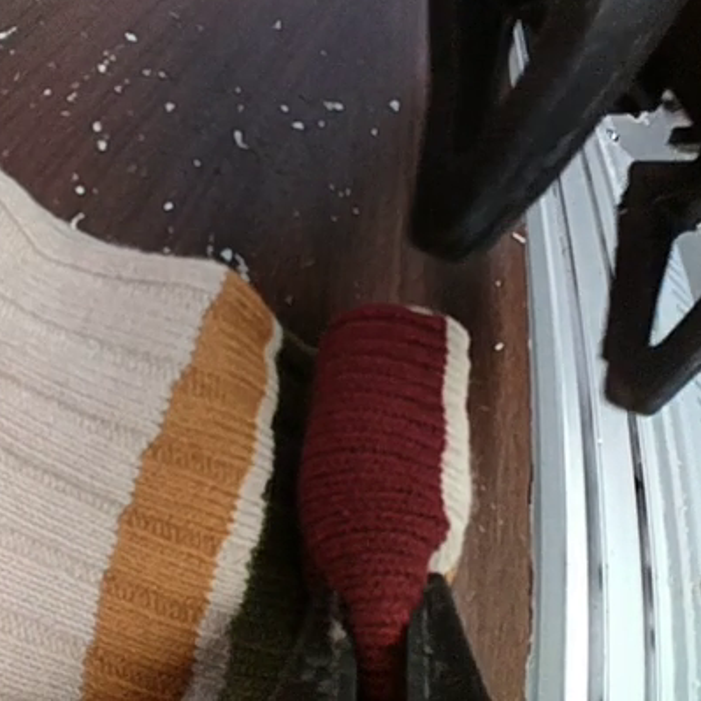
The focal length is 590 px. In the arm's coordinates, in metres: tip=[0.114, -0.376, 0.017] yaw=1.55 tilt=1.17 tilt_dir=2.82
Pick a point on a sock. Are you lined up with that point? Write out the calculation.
Sock: pixel (385, 485)
Spot straight below the gripper: (381, 598)
Offset right in the picture ≈ -0.010 m
Offset up in the picture ≈ 0.016 m
Picture right, in the arm's axes = (cos(yaw), sin(yaw)) = (cos(1.55), sin(1.55)) = (0.021, 1.000)
Picture up, in the arm's axes = (-sin(yaw), cos(yaw)) = (-1.000, 0.021)
Move = offset right × picture right + offset up × picture up = -0.010 × (0.021, 1.000) + 0.016 × (-1.000, 0.021) = (-0.016, -0.010) m
Goal = tip + move = (0.114, -0.376) + (-0.016, -0.010) = (0.098, -0.386) m
Length of the move = √((-0.016)² + (-0.010)²) = 0.019 m
Lined up (within 0.02 m)? 0.019 < 0.02, so yes
